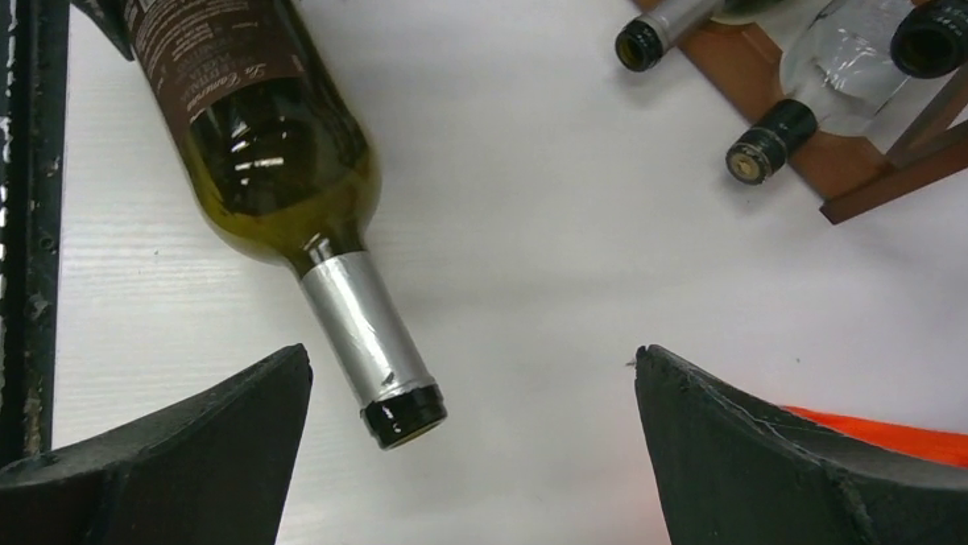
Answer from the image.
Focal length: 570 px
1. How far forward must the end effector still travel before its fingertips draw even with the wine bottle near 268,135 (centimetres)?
Approximately 7.6 cm.
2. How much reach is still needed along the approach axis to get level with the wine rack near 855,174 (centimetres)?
19.4 cm ahead.
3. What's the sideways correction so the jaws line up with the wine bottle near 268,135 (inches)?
About 2.6 in to the left.
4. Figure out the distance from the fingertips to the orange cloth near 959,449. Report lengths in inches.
Something like 13.2 in.
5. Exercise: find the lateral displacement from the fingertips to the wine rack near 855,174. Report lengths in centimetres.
It comes to 23.4 cm to the right.
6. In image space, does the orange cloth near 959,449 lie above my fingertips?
No.
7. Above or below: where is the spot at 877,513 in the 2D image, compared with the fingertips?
In the 2D image, the spot at 877,513 is below the fingertips.
